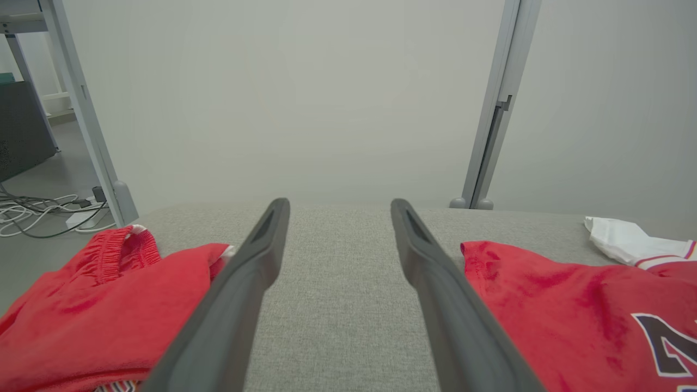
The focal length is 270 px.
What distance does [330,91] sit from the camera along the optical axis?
0.607 meters

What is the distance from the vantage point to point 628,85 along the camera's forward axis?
1.811ft

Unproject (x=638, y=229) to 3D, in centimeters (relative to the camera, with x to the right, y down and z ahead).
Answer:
(38.7, 5.2, 33.9)

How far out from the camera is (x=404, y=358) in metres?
0.195

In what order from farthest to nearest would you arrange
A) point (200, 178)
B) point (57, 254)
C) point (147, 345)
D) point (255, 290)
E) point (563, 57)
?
1. point (57, 254)
2. point (200, 178)
3. point (563, 57)
4. point (147, 345)
5. point (255, 290)

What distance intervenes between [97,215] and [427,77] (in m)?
1.315

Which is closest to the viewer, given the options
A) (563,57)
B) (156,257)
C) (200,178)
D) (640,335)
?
(640,335)

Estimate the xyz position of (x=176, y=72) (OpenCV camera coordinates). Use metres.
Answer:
(-0.405, -0.277, 0.609)

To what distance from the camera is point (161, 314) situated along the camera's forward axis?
162 mm

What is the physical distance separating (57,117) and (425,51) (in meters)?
3.446

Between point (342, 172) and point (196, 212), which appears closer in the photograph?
point (196, 212)

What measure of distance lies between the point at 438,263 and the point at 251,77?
647mm

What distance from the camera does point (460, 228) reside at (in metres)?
0.359

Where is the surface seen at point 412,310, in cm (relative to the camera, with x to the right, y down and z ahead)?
(5.5, 10.5, 23.1)

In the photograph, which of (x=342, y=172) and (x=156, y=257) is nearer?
(x=156, y=257)

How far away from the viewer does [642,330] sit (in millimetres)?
182

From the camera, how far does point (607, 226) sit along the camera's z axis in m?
0.329

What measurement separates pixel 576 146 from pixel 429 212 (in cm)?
49.1

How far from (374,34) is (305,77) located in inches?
6.84

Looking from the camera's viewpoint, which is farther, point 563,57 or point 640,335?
point 563,57

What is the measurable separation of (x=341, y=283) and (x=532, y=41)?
2.031ft

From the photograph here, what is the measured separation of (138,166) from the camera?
730 mm

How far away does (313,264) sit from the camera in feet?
0.935
